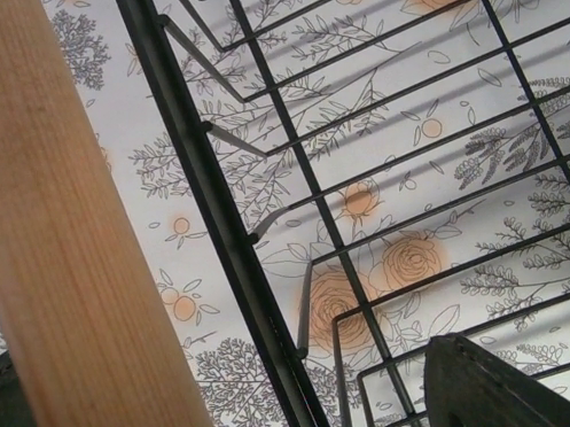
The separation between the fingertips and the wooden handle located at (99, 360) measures four centimetres.
